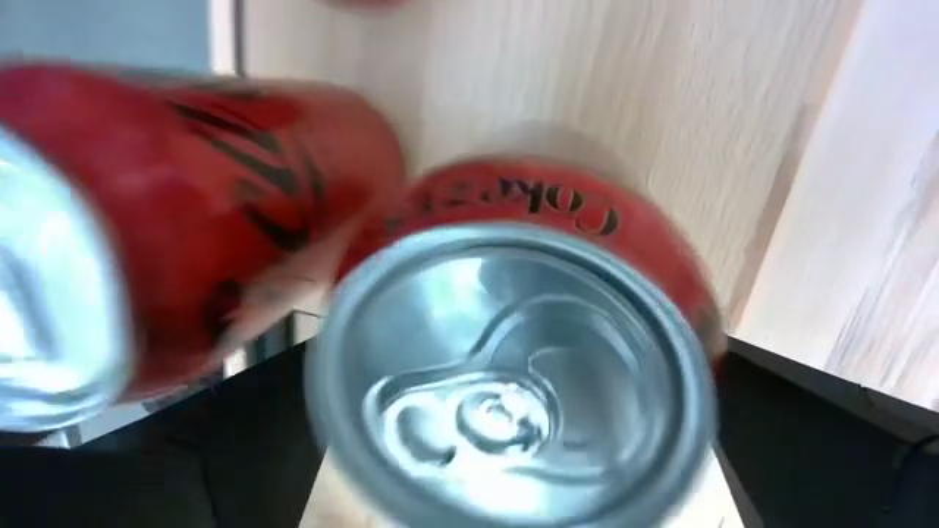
**Question:** How far left or right should I steer the arm to line up with the red cola can at (191, 188) in inches?
**Answer:** left 2.4

**Question:** How far is the silver lid at (66, 349) from the tool's pointing line, up or down, in the wrist camera image in inches?
**Answer:** up 0.6

**Question:** To grab the silver lid at (66, 349), do I steer left or right?
**Answer:** left

**Question:** What's the gripper-frame vertical offset between the gripper's line and the red cola can at (191, 188) in inches?
**Answer:** up 1.6

